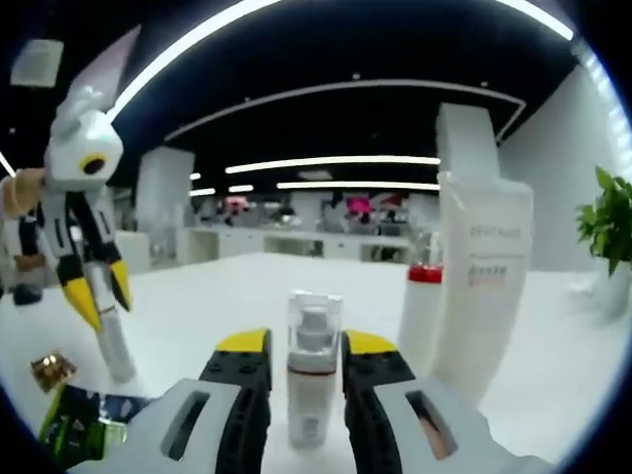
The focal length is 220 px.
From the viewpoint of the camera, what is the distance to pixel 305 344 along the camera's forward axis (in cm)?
10.3

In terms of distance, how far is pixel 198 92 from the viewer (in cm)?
239.4

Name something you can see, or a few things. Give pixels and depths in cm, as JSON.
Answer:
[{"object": "tall white tube", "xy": [483, 283], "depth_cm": 7.7}, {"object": "pump bottle", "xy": [312, 371], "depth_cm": 9.7}]

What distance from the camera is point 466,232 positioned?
8.3 cm

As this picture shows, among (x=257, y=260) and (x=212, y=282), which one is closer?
(x=212, y=282)

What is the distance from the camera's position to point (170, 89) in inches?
85.19

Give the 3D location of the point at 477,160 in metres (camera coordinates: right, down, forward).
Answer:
(2.138, -1.006, 2.149)

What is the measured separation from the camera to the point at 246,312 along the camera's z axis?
0.367 meters

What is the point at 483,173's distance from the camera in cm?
212.8

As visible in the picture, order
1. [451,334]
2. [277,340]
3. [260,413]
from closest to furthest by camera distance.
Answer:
[260,413]
[451,334]
[277,340]

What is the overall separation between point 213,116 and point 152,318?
3.692m

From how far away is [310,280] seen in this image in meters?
0.621

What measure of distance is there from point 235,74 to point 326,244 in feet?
8.383

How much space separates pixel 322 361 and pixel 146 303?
0.410 m

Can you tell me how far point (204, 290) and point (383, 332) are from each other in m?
0.392

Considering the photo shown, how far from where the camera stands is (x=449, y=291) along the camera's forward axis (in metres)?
0.091

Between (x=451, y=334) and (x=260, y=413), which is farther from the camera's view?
(x=451, y=334)

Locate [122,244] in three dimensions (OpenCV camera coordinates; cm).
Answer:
(-167.5, 6.5, 132.8)
